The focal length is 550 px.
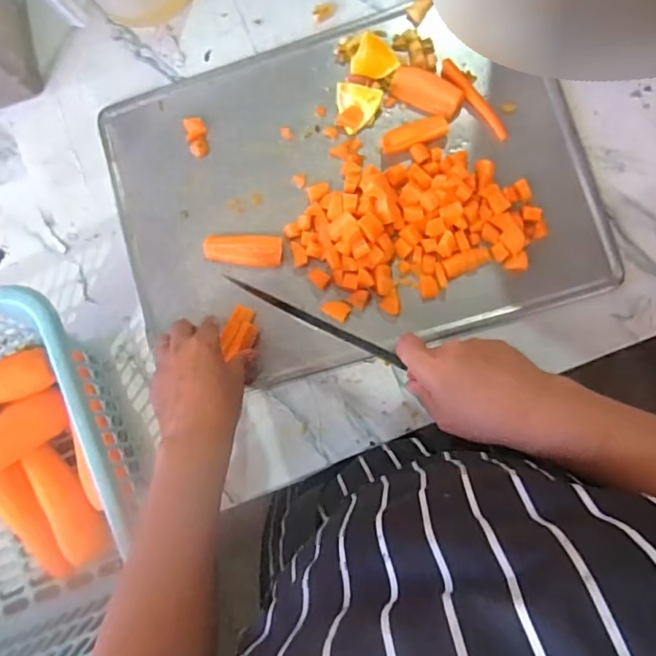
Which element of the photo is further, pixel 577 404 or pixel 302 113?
pixel 302 113

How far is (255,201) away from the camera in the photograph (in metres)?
0.560

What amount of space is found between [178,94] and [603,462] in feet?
1.668

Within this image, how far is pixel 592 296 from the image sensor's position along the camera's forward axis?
502 millimetres

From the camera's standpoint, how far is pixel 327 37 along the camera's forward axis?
55.2 cm

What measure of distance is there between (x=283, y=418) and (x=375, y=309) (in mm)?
140

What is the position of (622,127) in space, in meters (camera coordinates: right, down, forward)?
(0.273, -0.186, 0.511)

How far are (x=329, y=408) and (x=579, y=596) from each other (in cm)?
36.1

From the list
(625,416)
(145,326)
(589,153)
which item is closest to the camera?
(625,416)

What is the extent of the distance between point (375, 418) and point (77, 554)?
311 mm

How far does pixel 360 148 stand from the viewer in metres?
0.542

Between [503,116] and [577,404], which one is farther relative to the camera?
[503,116]

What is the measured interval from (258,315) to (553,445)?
0.298 meters

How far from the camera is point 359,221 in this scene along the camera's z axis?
0.509m

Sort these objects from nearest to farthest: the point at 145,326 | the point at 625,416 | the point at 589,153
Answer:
the point at 625,416 → the point at 589,153 → the point at 145,326

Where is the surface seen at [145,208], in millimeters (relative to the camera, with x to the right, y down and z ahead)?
(-189, -124, 562)

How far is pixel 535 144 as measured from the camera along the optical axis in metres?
0.520

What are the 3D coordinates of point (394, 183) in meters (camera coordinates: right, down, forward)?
(0.064, -0.140, 0.529)

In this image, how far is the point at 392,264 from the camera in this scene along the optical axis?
0.529m

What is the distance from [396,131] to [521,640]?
456 mm

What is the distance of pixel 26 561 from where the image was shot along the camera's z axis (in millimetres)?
560

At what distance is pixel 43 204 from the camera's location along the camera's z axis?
1.919ft

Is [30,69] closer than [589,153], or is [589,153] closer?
[589,153]
